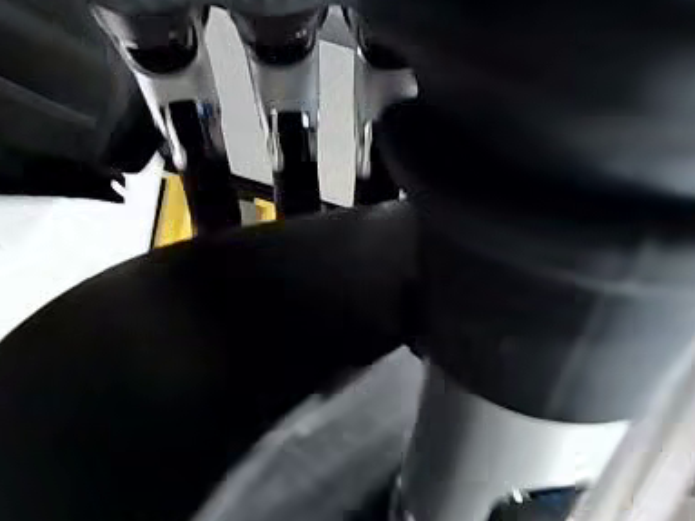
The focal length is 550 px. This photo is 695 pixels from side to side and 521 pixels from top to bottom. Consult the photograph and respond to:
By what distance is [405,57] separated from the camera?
0.07 metres

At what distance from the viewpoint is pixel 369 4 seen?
0.217 ft

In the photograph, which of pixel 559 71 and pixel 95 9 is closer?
pixel 559 71

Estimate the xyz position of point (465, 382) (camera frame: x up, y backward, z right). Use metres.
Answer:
(-0.019, -0.083, 0.019)

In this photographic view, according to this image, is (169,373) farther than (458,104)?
Yes

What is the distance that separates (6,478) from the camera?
3.38 inches

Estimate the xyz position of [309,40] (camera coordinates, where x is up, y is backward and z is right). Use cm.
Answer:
(5.1, -13.7, -0.9)

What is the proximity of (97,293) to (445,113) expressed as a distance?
0.254ft

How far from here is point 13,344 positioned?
0.333 ft

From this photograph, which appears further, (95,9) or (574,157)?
(95,9)

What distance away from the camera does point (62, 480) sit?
0.276 ft

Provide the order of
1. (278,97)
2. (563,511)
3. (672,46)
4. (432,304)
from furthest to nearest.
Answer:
(278,97)
(563,511)
(432,304)
(672,46)

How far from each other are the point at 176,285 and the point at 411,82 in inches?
2.72

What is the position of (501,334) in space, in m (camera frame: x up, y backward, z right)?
(-0.011, -0.075, 0.022)

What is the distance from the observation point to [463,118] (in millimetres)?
63

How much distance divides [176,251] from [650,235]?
0.09 m

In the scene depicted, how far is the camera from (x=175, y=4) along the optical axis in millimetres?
85

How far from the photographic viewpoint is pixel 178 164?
6.17 inches

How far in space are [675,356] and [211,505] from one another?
2.83 inches

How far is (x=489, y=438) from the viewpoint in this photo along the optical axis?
0.09 metres

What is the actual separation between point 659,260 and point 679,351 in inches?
0.99

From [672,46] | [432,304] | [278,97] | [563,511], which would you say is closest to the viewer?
[672,46]
